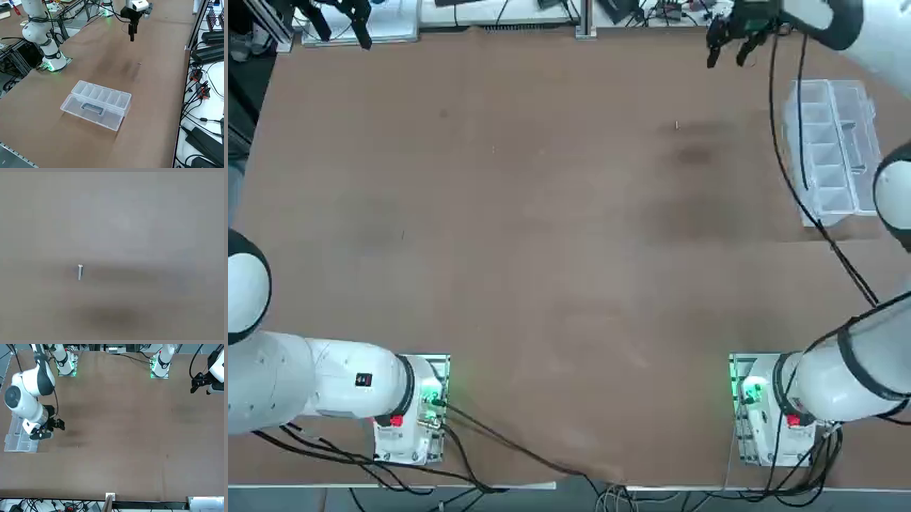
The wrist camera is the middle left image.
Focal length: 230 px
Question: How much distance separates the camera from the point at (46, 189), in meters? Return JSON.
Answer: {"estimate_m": 0.402}

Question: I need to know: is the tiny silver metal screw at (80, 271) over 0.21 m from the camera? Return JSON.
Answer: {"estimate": true}

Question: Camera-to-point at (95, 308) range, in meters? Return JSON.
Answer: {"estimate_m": 0.410}

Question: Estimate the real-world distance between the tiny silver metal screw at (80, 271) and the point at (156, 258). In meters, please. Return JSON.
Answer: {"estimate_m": 0.133}

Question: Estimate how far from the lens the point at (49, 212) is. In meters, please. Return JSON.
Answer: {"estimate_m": 0.404}

